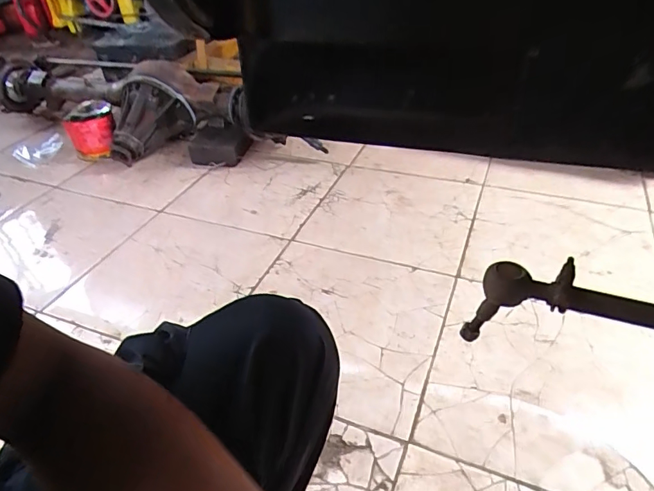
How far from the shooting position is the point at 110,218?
3.992 feet

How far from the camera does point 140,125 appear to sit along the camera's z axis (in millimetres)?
1344

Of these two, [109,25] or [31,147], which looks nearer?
[31,147]

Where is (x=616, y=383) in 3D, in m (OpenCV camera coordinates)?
(0.493, 0.236, 0.787)

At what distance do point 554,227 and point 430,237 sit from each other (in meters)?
0.277

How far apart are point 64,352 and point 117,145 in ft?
3.859

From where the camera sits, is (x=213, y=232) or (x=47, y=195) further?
(x=47, y=195)

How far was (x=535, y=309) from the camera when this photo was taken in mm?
888

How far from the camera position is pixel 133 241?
1136 mm

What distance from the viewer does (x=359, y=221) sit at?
3.833 ft

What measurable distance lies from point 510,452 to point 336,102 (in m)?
0.571

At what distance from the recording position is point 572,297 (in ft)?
1.347

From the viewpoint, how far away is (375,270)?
101.6cm

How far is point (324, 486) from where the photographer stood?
2.212 ft

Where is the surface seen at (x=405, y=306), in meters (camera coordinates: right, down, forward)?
(0.157, 0.122, 0.931)

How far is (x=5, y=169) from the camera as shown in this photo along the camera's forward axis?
1.440m

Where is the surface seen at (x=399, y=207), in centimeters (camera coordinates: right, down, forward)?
(18.8, -9.9, 120.1)

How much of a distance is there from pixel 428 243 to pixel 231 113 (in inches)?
27.95

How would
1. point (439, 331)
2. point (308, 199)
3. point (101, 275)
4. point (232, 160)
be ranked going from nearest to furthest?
1. point (439, 331)
2. point (101, 275)
3. point (308, 199)
4. point (232, 160)

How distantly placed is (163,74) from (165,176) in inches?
13.00

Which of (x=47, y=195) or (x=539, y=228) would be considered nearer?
(x=539, y=228)

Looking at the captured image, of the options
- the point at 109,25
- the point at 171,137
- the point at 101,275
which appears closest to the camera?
the point at 101,275

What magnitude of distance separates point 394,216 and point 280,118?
2.515 ft
